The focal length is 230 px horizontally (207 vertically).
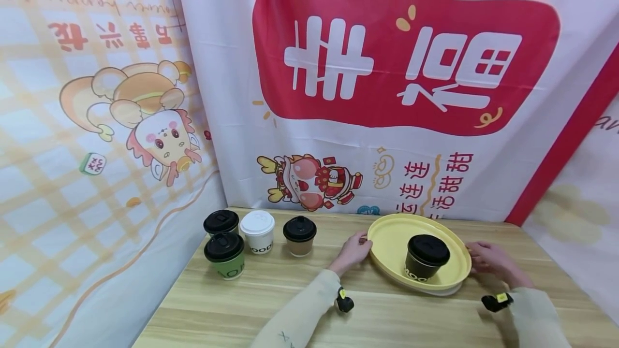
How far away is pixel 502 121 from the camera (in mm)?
585

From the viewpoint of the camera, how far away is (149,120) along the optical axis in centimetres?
52.5

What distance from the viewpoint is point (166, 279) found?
0.599 metres

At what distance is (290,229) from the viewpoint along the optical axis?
0.610 meters

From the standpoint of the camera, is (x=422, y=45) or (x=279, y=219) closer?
(x=422, y=45)

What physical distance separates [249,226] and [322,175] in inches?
11.12

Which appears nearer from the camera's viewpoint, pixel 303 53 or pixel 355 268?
pixel 303 53

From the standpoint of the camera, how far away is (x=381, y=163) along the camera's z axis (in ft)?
2.354

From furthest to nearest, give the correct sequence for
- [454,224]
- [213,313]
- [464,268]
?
1. [454,224]
2. [464,268]
3. [213,313]

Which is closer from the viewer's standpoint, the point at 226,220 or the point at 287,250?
the point at 226,220

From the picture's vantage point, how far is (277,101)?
0.626m

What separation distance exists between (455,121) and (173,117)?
72.9 centimetres

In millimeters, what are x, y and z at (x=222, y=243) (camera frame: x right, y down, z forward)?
(-217, 184, 548)

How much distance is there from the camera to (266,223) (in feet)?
2.041

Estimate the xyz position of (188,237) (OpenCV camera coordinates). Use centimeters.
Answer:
(-36.4, 20.5, 67.3)

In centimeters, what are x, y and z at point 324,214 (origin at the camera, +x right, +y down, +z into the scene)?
(3.5, 15.9, 81.4)

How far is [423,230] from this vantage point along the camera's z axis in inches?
26.98

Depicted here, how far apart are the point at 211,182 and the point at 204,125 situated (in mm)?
205

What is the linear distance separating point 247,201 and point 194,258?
10.26 inches

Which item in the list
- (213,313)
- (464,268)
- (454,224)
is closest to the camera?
(213,313)

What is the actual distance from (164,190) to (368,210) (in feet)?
2.062

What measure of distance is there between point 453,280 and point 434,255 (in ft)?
0.477

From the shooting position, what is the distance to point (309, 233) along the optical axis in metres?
0.604
